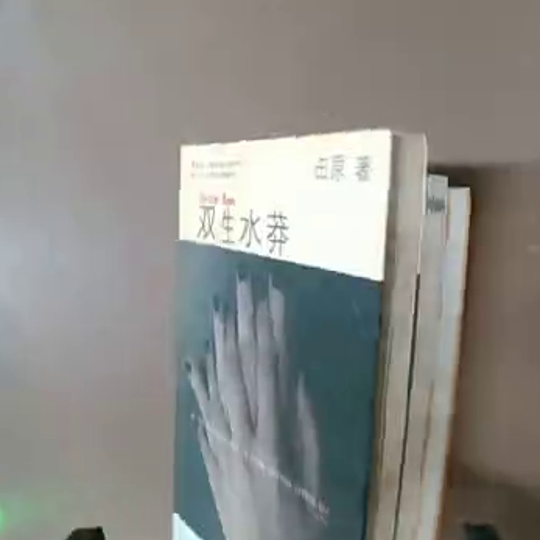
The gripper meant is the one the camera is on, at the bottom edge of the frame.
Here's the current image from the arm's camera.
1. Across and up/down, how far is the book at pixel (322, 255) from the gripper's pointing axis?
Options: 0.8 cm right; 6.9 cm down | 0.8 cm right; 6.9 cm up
0.8 cm right; 6.9 cm up
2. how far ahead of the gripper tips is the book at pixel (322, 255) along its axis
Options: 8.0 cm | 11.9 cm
8.0 cm
